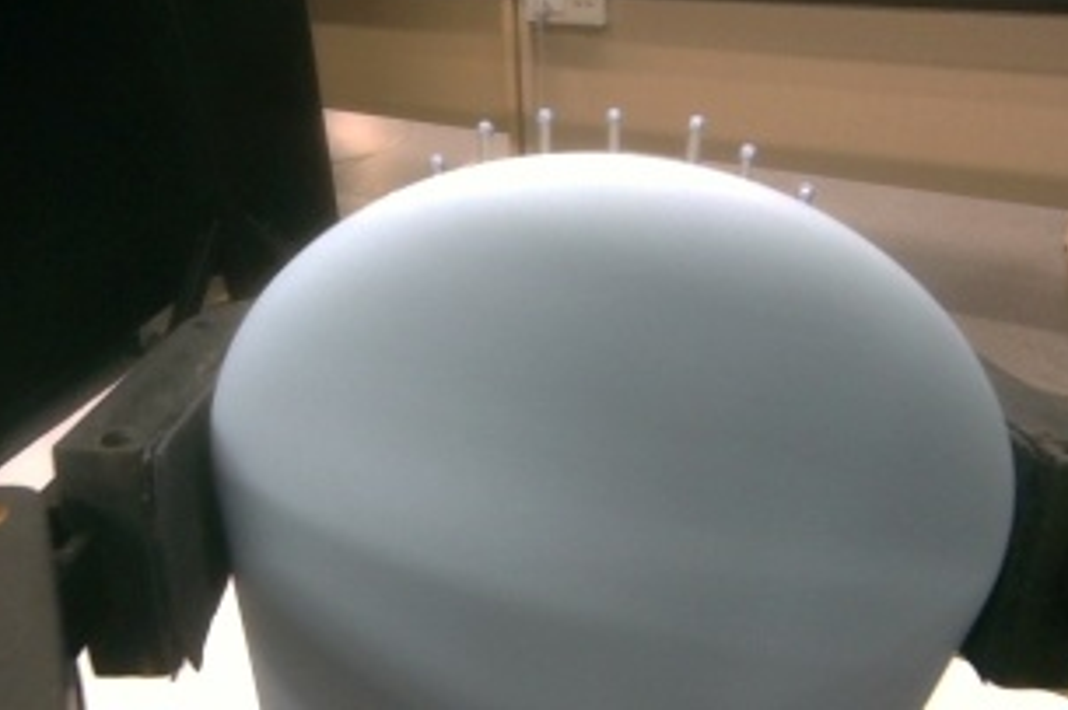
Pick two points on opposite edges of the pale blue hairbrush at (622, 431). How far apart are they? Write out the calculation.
Actual span ≈ 7.4 cm
Edges: (215, 431), (1006, 431)
Apparent span = 1006 − 215 = 791 px
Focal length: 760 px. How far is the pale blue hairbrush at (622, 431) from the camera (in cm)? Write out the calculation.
Distance from the camera = focal length × actual span ÷ apparent span = 760 × 7.4 ÷ 791 = 7.1 cm
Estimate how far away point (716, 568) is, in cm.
6.5
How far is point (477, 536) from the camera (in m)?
0.066
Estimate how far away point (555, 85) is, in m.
1.671
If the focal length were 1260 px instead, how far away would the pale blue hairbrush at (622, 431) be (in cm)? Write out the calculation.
Distance from the camera = focal length × actual span ÷ apparent span = 1260 × 7.4 ÷ 791 = 11.8 cm
